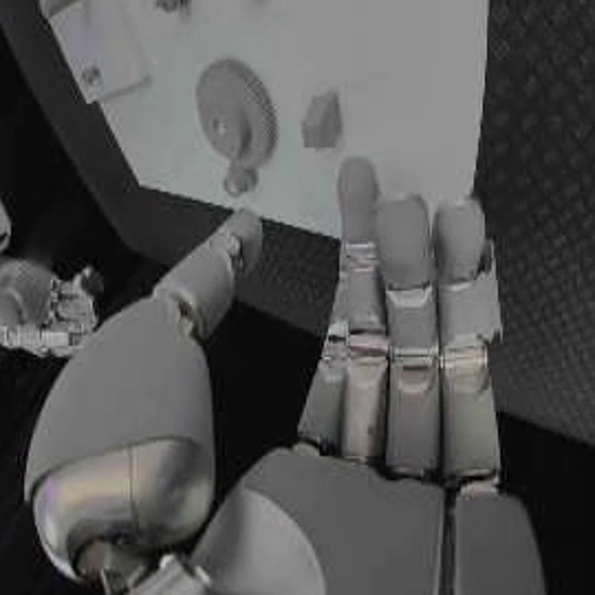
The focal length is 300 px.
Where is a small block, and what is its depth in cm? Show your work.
Position in the image: (325, 117)
Edge pixels: (322, 93), (322, 148)
Span in pixels = 148 - 93 = 55 px
Real span ≈ 2.4 cm
Distance = focal length · real span / span in pixels = 300 · 2.4 / 55 = 13.1 cm
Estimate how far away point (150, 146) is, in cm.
29.2
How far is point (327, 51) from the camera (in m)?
0.130
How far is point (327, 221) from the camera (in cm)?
20.9
